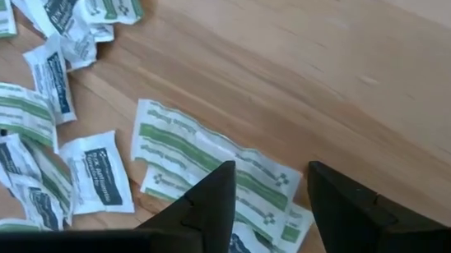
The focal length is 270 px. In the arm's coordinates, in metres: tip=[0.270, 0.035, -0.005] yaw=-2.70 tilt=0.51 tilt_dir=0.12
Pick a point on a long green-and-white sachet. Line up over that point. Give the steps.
Long green-and-white sachet: pixel (208, 154)
Where the gripper would land: (277, 168)
Offset right in the picture: about -0.035 m
Offset up in the picture: about 0.001 m
Picture right, in the arm's axes = (cos(yaw), sin(yaw)) = (cos(-2.70), sin(-2.70)) = (-0.904, -0.427)
Picture up, in the arm's axes = (-sin(yaw), cos(yaw)) = (0.427, -0.904)
Move = offset right * picture right + offset up * picture up = -0.035 * (-0.904, -0.427) + 0.001 * (0.427, -0.904) = (0.032, 0.014) m
Target = tip + move = (0.270, 0.035) + (0.032, 0.014) = (0.302, 0.049) m
Length of the move = sqrt(0.032^2 + 0.014^2) = 0.035 m
Lined up already (within 0.02 m)? 0.035 >= 0.02, so no
